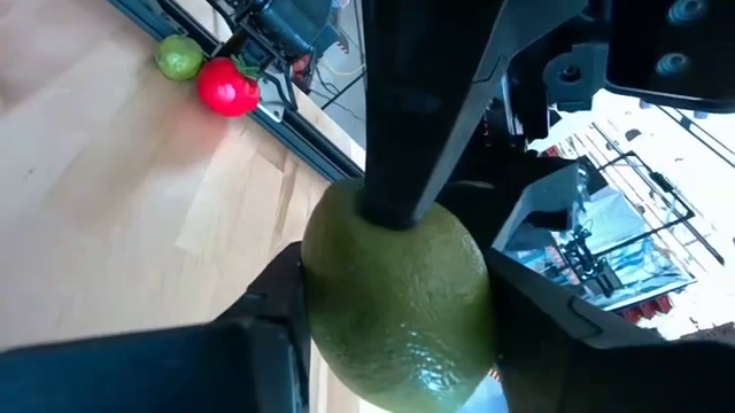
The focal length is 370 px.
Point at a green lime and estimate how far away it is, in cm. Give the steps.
Location: (179, 56)
Edge pixels: (168, 77), (188, 38)
Size in pixels = √((188 - 168)² + (77 - 38)²) = 44 px
Real size ≈ 5.0 cm
Distance from the camera = focal length × real size / size in pixels = 370 × 5.0 / 44 = 42.0 cm
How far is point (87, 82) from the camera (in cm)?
33.4
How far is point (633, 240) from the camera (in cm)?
358.4
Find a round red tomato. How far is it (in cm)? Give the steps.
Location: (227, 90)
Edge pixels: (210, 108), (240, 74)
Size in pixels = √((240 - 210)² + (108 - 74)²) = 45 px
Real size ≈ 5.5 cm
Distance from the camera = focal length × real size / size in pixels = 370 × 5.5 / 45 = 45.2 cm
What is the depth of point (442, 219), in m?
0.091
